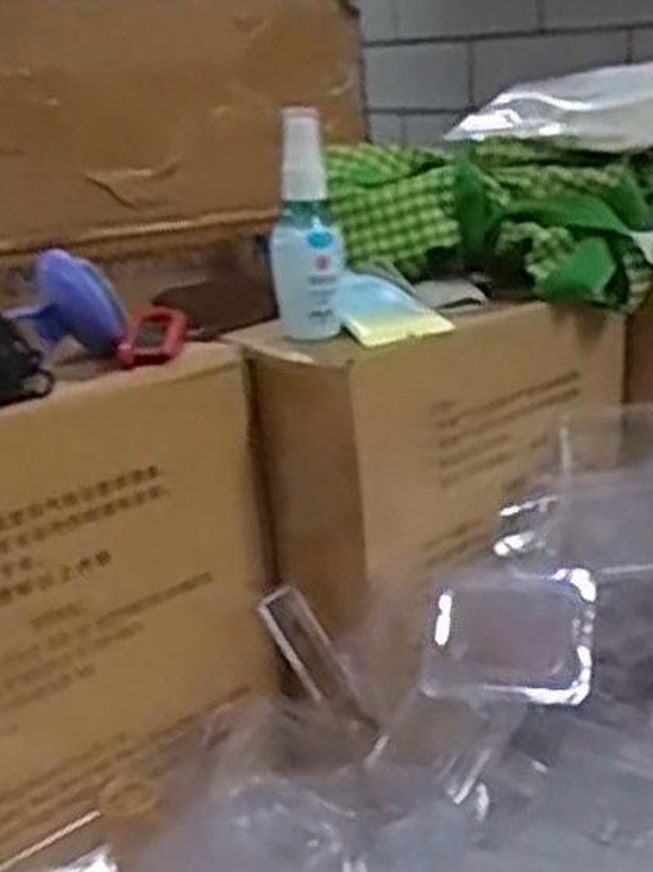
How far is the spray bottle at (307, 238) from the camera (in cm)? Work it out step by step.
Endpoints: (285, 108), (319, 341)
Physical size: about 13.0 cm
Size in pixels = sqrt((319 - 285)^2 + (341 - 108)^2) = 235 px
Focal length: about 1230 px
Distance = focal length * physical size / size in pixels = 1230 * 13.0 / 235 = 68.0 cm
